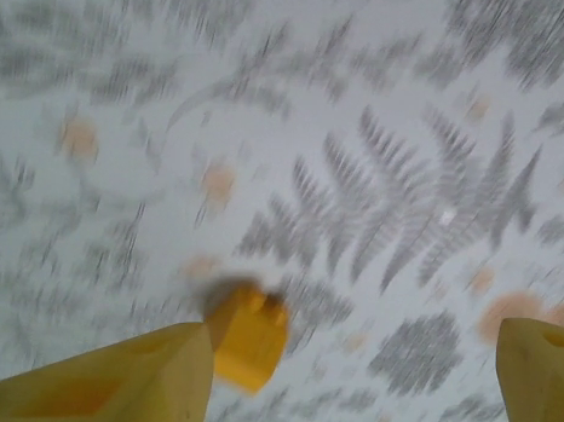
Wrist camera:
Ignoring sideways offset, the small orange-yellow lego is ahead of the fingertips along the approach axis by 3.7 inches.
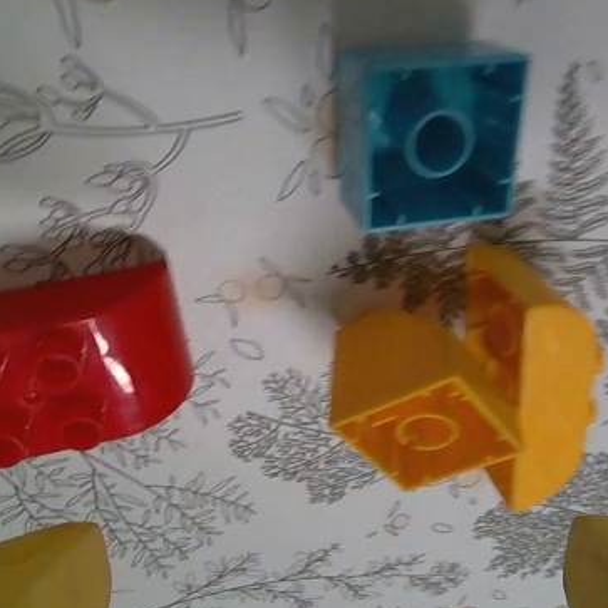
Ignoring sideways offset, the blue brick at column 431, row 133 is ahead of the fingertips along the approach axis by 2.3 inches.
